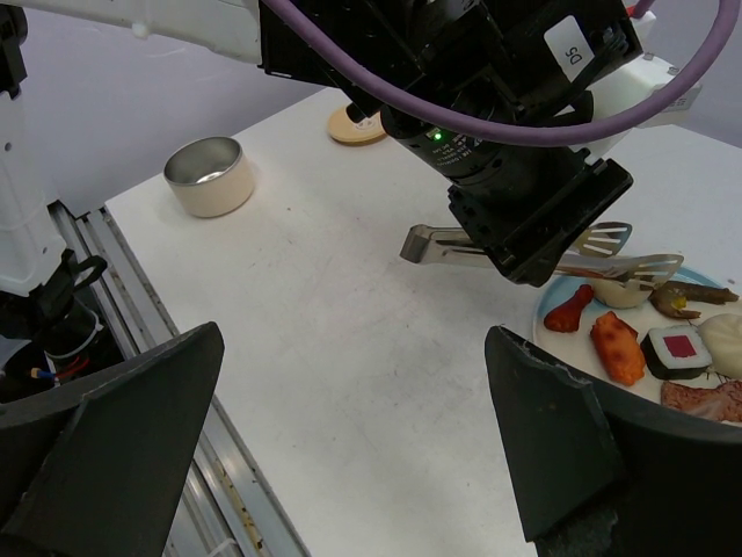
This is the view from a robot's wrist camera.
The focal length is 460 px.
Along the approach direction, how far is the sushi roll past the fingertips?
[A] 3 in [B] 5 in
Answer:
B
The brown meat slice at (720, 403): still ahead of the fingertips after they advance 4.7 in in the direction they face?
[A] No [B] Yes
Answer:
A
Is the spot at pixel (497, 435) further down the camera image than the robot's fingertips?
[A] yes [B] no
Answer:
A
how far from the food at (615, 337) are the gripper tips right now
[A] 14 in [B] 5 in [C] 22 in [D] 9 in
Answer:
A
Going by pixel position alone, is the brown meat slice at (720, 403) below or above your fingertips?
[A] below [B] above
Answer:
A
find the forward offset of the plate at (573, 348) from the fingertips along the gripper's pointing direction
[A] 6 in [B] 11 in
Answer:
A
